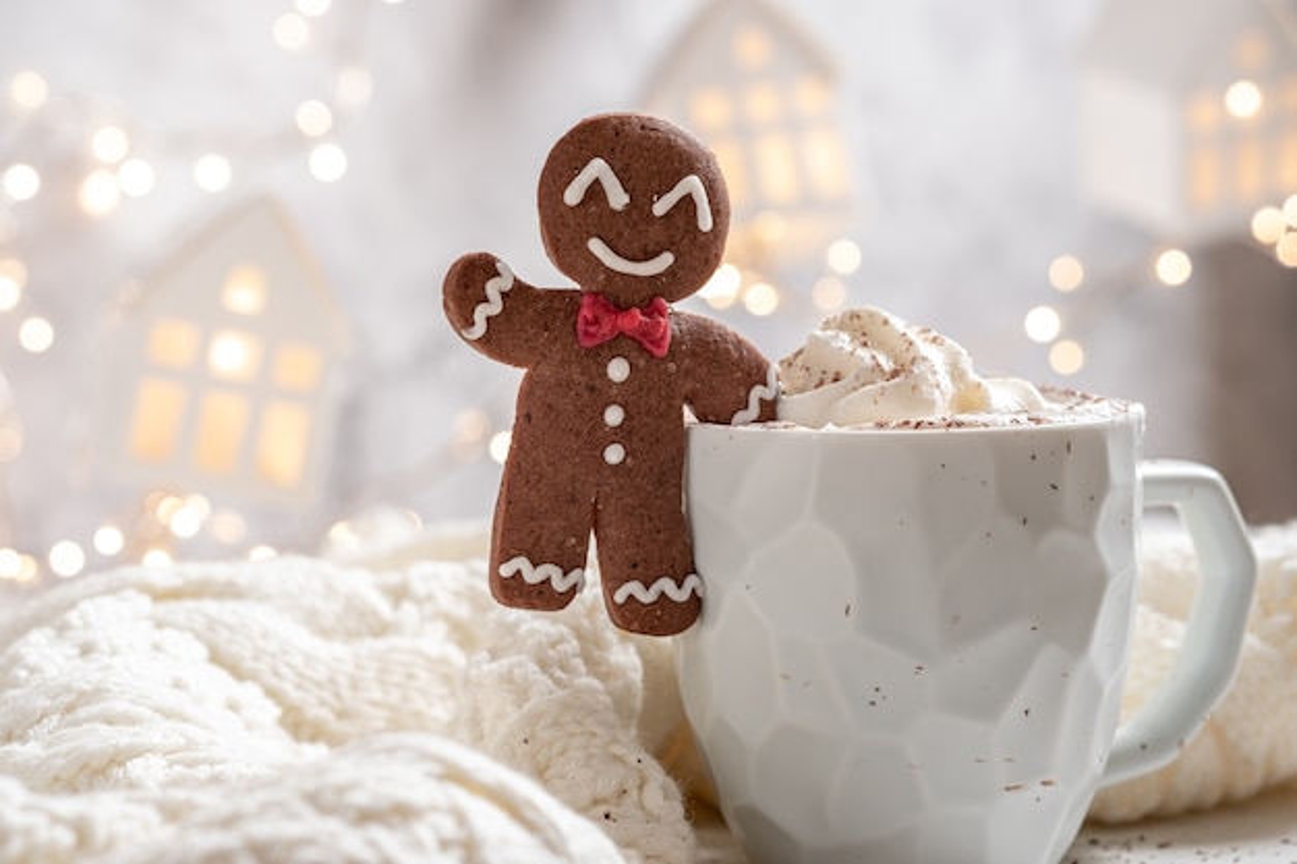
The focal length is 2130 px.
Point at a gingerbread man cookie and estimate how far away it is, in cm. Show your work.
Pixel: (610, 371)
Edges: (610, 616), (626, 114)
Apparent span = √((626 − 610)² + (616 − 114)²) = 502 px
True span ≈ 9.2 cm
Distance from the camera = focal length × true span ÷ apparent span = 2130 × 9.2 ÷ 502 = 39.0 cm
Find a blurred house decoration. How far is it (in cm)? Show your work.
Pixel: (231, 373)
Edges: (202, 494), (264, 199)
Apparent span = √((264 − 202)² + (494 − 199)²) = 301 px
True span ≈ 10.1 cm
Distance from the camera = focal length × true span ÷ apparent span = 2130 × 10.1 ÷ 301 = 71.5 cm
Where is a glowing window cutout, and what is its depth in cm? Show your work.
Pixel: (282, 444)
Edges: (278, 485), (286, 402)
Apparent span = √((286 − 278)² + (485 − 402)²) = 83 px
True span ≈ 2.8 cm
Distance from the camera = focal length × true span ÷ apparent span = 2130 × 2.8 ÷ 83 = 71.9 cm
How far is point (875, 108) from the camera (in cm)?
97.7
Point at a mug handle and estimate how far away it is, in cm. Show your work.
Pixel: (1204, 618)
Edges: (1159, 767), (1217, 473)
Apparent span = √((1217 − 1159)² + (767 − 473)²) = 300 px
True span ≈ 5.9 cm
Distance from the camera = focal length × true span ÷ apparent span = 2130 × 5.9 ÷ 300 = 41.9 cm
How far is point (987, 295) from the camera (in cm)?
99.5
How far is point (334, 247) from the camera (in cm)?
88.6
